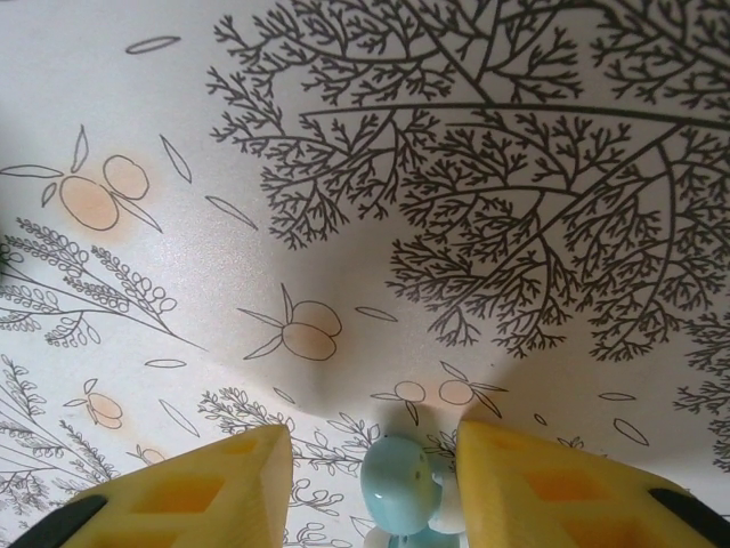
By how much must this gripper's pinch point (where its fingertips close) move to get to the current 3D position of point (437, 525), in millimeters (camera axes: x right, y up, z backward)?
(15, -22, -7)

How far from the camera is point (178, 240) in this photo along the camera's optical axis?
0.081 metres

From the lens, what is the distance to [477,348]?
80mm

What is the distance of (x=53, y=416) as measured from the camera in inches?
4.81

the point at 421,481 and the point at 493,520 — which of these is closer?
the point at 493,520

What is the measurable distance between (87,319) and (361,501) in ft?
0.258

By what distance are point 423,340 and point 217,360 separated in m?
0.046

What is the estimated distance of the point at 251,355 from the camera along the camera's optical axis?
0.093 meters

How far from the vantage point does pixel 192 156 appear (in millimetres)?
72

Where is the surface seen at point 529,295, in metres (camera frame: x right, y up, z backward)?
(0.026, -0.003, -0.072)

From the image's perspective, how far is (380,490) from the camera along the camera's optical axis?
91 millimetres

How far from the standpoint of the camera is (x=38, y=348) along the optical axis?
0.107 metres

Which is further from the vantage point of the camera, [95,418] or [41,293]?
[95,418]

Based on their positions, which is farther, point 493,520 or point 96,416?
point 96,416

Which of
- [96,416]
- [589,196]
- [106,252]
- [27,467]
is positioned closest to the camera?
[589,196]

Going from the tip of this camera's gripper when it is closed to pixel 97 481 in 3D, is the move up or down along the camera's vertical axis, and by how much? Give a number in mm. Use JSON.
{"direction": "down", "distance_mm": 29}

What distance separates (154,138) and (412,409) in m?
0.069

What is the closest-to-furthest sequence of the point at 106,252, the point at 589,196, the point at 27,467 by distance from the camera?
the point at 589,196 < the point at 106,252 < the point at 27,467

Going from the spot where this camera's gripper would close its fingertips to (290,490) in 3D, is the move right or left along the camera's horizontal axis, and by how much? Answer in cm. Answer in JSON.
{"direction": "left", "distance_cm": 1.8}

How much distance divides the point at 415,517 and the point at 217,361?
0.054 meters

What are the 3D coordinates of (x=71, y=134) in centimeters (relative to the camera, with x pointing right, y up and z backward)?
(-5.0, 2.3, -7.4)

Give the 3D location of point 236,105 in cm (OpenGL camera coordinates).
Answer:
(-2.0, 2.5, -6.6)

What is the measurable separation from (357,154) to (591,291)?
42 mm

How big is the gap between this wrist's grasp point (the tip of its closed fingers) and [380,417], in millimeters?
5

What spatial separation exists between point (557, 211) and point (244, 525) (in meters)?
0.063

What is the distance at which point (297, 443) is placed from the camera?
0.346 feet

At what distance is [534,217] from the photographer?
0.066 metres
